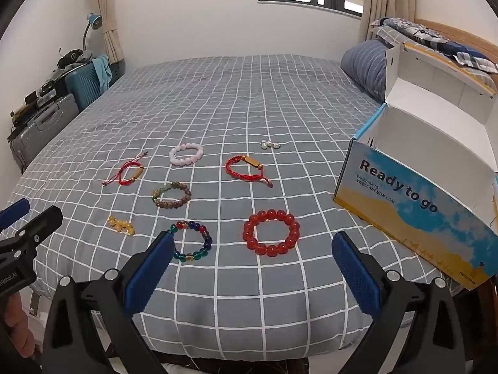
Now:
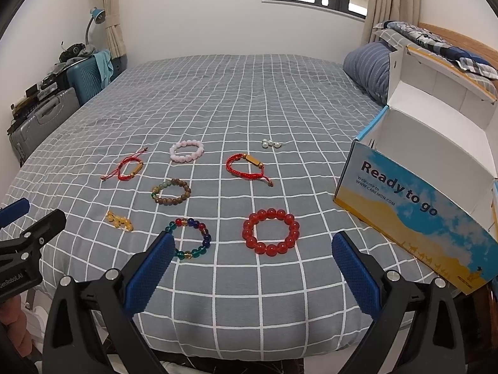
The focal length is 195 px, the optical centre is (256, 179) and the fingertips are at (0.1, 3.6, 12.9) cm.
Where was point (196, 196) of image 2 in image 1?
[196, 198]
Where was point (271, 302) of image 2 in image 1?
[273, 303]
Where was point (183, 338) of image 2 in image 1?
[186, 340]
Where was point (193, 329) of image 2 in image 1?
[196, 330]
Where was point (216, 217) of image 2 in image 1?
[216, 219]
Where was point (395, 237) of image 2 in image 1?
[396, 234]
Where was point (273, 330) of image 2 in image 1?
[275, 330]
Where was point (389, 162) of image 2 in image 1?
[387, 159]
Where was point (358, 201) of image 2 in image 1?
[358, 199]
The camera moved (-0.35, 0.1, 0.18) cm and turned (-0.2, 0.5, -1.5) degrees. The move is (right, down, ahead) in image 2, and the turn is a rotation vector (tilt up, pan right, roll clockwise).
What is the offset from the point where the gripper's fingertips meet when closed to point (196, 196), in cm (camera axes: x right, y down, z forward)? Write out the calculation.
Same point in image 1: (196, 198)
Lens distortion: small
Corrected for the turn = (196, 198) rotated by (0.2, -0.5, 1.5) degrees = (194, 196)
Disparity in x = 194 − 196 = -2 px, too small to triangulate
Depth by eye ≈ 28.9 cm
Right of the camera ≈ -9.2 cm
Down from the camera ≈ 2.5 cm
Offset = (right, down, depth) − fingertips = (-9.2, 2.5, 28.9) − (0.1, 3.6, 12.9) = (-9.3, -1.1, 16.0) cm
Between the fingers? no
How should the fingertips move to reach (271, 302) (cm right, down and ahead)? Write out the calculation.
Same point in image 1: (273, 303)
Lens distortion: too large to triangulate
Depth by eye ≈ 17.7 cm
Right of the camera ≈ 1.7 cm
Down from the camera ≈ 13.1 cm
Offset = (right, down, depth) − fingertips = (1.7, 13.1, 17.7) − (0.1, 3.6, 12.9) = (1.6, 9.5, 4.8) cm
Between the fingers? no
